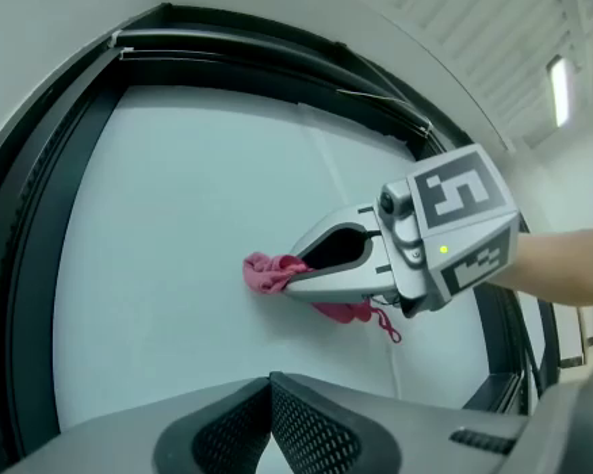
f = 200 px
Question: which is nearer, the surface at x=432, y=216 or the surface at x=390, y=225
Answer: surface at x=432, y=216

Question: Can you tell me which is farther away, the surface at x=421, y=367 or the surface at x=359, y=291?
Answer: surface at x=421, y=367

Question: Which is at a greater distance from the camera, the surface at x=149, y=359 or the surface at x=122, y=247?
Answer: surface at x=122, y=247

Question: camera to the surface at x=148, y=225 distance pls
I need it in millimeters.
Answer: 191

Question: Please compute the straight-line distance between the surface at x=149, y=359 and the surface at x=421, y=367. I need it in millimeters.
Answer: 365

